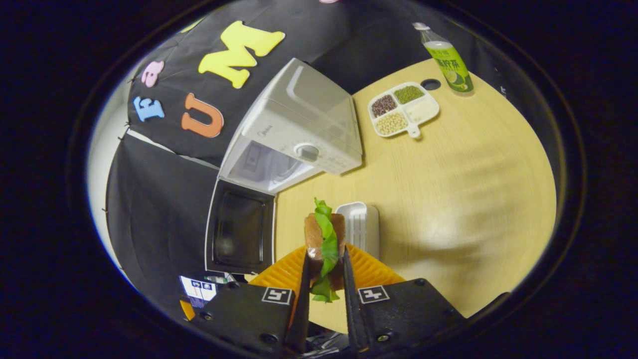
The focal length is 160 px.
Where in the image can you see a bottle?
(448,60)

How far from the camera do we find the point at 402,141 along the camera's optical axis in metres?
0.291

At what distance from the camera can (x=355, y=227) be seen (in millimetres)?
284

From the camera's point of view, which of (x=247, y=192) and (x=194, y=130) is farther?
(x=194, y=130)

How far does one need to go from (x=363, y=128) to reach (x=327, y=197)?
21.8 centimetres

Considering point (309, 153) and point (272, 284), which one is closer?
point (272, 284)

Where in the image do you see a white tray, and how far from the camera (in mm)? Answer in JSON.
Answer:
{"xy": [360, 224], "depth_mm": 277}

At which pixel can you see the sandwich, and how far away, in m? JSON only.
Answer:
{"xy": [325, 240], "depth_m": 0.118}

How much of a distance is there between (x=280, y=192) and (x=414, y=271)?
0.488 metres

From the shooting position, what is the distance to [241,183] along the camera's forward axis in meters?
0.492

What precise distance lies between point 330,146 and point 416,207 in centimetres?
18.8

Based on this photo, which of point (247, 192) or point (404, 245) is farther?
point (247, 192)

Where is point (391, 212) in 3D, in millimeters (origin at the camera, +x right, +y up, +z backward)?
(125, -58, -263)

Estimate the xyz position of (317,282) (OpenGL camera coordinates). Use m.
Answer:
(-0.003, -0.086, -0.100)

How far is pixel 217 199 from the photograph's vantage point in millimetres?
422

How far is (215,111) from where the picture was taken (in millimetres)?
606

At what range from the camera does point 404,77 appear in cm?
31.7

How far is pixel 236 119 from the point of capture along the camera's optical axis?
67.4 centimetres

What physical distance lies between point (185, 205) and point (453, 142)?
1.490 metres

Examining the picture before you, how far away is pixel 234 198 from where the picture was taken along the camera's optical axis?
0.462m
